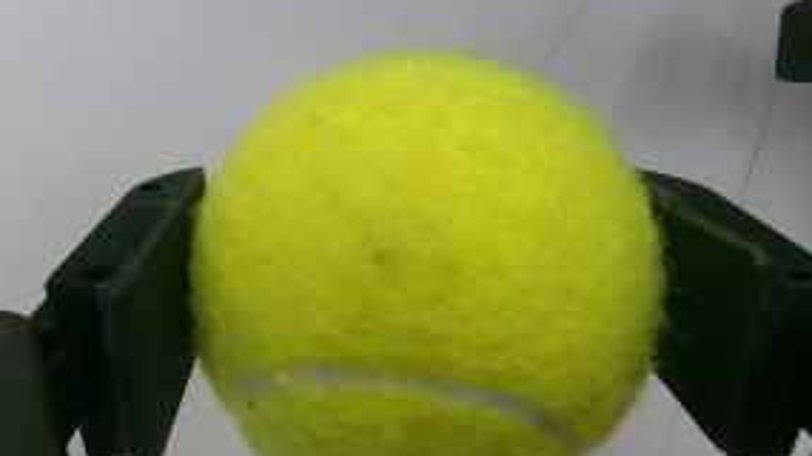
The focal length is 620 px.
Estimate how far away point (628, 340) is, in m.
0.066
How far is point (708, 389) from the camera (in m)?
0.083
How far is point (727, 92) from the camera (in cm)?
27.5
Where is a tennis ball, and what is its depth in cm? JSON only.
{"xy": [428, 272], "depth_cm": 5.8}
